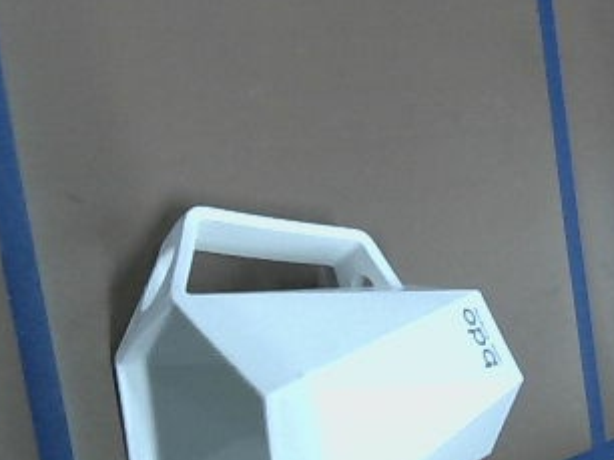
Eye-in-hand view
| nearer to lens (the spot at x=197, y=300 / the spot at x=199, y=57) | The spot at x=197, y=300 |
| the spot at x=35, y=69 camera depth | 276 mm |
| the spot at x=480, y=167 camera depth | 376 mm |
